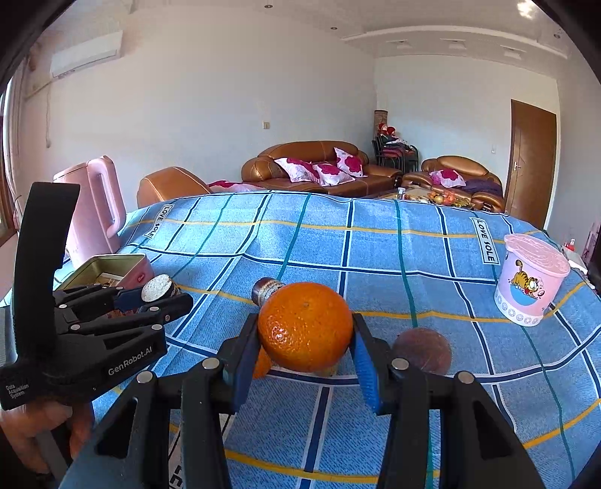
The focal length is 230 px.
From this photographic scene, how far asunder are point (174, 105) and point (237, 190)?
1400 millimetres

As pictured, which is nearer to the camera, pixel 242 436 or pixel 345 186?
pixel 242 436

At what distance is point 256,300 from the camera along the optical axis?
0.23 meters

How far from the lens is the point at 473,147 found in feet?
8.69

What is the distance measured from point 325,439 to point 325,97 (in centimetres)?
368.9

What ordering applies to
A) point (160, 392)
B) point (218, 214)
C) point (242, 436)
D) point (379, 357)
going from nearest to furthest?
point (160, 392)
point (379, 357)
point (242, 436)
point (218, 214)

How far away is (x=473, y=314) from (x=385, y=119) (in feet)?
14.86

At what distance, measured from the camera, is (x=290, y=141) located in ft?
8.96

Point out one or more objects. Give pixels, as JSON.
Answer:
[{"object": "pink cup", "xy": [530, 278]}]

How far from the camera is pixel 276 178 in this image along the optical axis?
7.479 ft

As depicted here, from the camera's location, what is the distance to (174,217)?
0.42m

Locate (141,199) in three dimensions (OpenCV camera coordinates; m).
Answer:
(-1.108, -0.410, 1.261)

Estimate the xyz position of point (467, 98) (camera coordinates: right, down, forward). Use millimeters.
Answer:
(2682, -2613, 2324)

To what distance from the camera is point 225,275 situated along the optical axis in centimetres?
28.2

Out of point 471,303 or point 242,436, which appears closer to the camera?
point 242,436

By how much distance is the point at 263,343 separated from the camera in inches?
4.01

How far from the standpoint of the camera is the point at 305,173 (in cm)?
218.6

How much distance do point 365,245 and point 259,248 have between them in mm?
153
